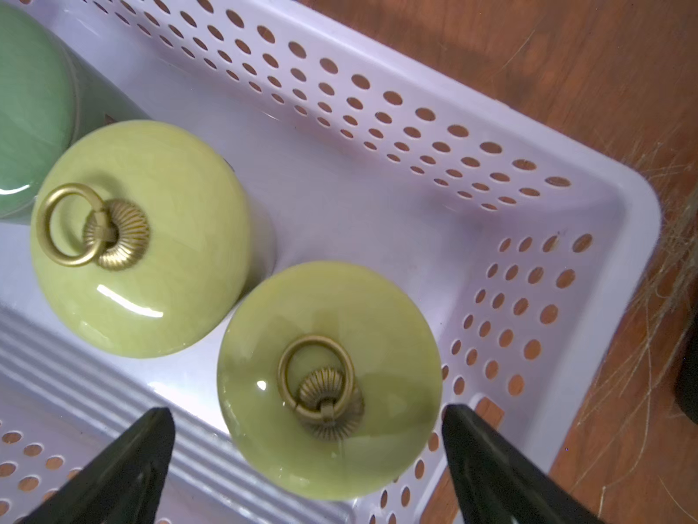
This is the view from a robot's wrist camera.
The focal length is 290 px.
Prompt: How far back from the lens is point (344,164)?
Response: I'd estimate 18.4 cm.

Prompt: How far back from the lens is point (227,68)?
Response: I'd estimate 15.5 cm.

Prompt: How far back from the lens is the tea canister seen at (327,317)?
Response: I'd estimate 9.9 cm.

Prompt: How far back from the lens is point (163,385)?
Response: I'd estimate 17.5 cm.

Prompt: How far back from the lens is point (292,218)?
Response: I'd estimate 18.1 cm.

